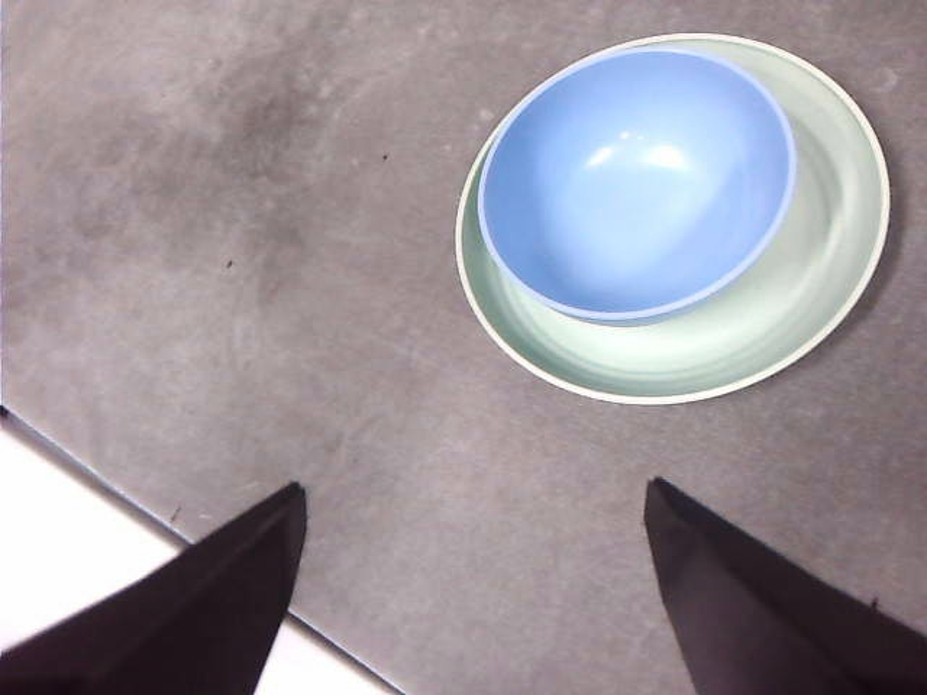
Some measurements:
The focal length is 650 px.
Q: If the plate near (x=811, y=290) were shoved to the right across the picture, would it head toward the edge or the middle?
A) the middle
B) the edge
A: B)
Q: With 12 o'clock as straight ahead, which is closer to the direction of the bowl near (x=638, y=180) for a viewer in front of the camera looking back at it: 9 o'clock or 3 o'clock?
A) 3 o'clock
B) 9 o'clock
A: B)
